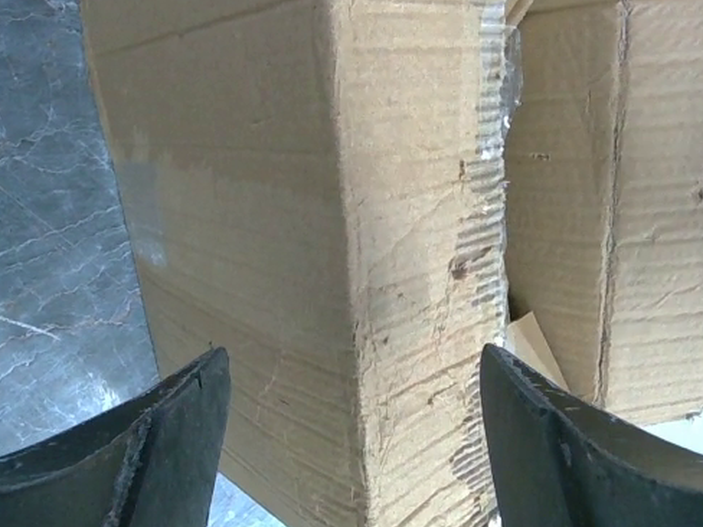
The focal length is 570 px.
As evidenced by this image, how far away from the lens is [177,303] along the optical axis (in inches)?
9.44

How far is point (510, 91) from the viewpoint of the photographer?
177 millimetres

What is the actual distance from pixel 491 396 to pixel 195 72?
0.13 m

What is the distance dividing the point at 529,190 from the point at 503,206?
0.09 m

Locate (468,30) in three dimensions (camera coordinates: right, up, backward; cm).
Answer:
(3.3, 6.5, -16.0)

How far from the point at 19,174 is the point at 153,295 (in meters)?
0.08

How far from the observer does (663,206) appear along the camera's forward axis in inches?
9.52

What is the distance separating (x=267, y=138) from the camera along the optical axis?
15.7cm

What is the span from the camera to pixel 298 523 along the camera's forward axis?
203mm

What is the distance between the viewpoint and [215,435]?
0.429ft

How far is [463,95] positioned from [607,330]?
0.502ft

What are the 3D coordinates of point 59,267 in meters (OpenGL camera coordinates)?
(-0.134, -0.002, -0.261)

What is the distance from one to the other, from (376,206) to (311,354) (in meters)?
0.05

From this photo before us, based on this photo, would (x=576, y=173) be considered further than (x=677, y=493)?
Yes

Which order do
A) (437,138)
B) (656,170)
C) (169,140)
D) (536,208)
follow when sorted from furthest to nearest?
(536,208) > (656,170) > (169,140) > (437,138)

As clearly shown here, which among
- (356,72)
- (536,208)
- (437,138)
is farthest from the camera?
(536,208)

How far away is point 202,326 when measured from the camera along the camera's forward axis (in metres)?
0.22

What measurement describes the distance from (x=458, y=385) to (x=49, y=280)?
0.627 feet

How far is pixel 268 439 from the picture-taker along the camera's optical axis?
0.660 feet

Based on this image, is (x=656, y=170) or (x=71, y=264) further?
(x=71, y=264)

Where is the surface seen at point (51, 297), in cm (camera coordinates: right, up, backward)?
(-13.8, -1.6, -26.0)

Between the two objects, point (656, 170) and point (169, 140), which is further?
point (656, 170)

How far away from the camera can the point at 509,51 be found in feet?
0.57
